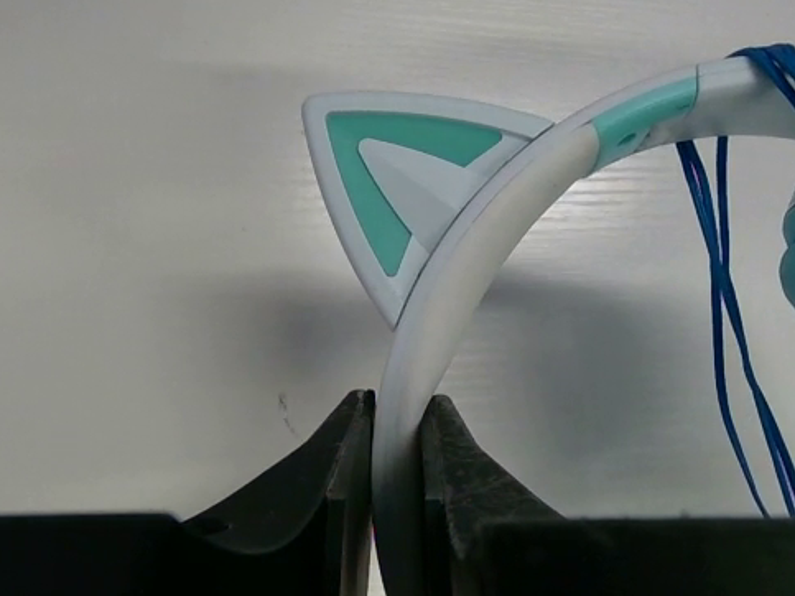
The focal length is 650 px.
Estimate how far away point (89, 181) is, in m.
0.207
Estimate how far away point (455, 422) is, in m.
0.122
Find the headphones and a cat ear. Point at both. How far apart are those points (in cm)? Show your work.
Headphones: pixel (437, 185), depth ≈ 13.1 cm
Cat ear: pixel (404, 160), depth ≈ 13.2 cm
Gap in the image plane ≈ 0.9 cm
Depth gap = 13.2 - 13.1 = 0.1 cm
Total distance = sqrt(gap in the image plane^2 + depth gap^2) = sqrt(0.9^2 + 0.1^2) = 0.9 cm
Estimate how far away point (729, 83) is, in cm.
12.5
